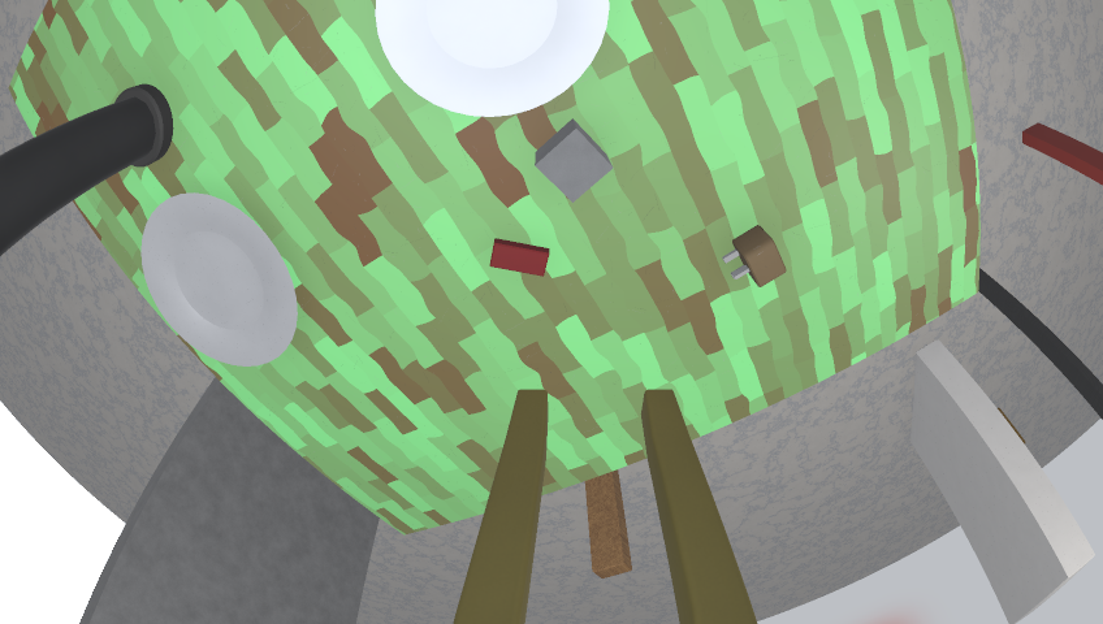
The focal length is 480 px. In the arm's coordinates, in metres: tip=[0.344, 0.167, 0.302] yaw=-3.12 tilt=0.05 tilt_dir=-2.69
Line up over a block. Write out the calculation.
Block: at (572, 160)
Spot straight below the gripper: (563, 174)
Error right in the image ≈ 0.007 m
Error up in the image ≈ 0.011 m
Image right, in the arm's axes = (cos(yaw), sin(yaw)) = (cos(-3.12), sin(-3.12)) = (-1.000, -0.022)
Image up, in the arm's axes = (-sin(yaw), cos(yaw)) = (0.022, -1.000)
Move = error right × image right + error up × image up = 0.007 × (-1.000, -0.022) + 0.011 × (0.022, -1.000) = (-0.007, -0.011) m
Target = tip + move = (0.344, 0.167) + (-0.007, -0.011) = (0.337, 0.156) m
Length of the move = √((-0.007)² + (-0.011)²) = 0.013 m
Lined up before the move (within 0.02 m)? 0.013 < 0.02, so yes
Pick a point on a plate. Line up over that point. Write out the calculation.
Plate: at (491, 50)
Spot straight below the gripper: (563, 174)
Error right in the image ≈ -0.058 m
Error up in the image ≈ 0.100 m
Image right, in the arm's axes = (cos(yaw), sin(yaw)) = (cos(-3.12), sin(-3.12)) = (-1.000, -0.022)
Image up, in the arm's axes = (-sin(yaw), cos(yaw)) = (0.022, -1.000)
Move = error right × image right + error up × image up = -0.058 × (-1.000, -0.022) + 0.100 × (0.022, -1.000) = (0.060, -0.099) m
Target = tip + move = (0.344, 0.167) + (0.060, -0.099) = (0.404, 0.068) m
Length of the move = √(0.060² + (-0.099)²) = 0.116 m
Lined up before the move (within 0.02 m)? 0.116 ≥ 0.02, so no
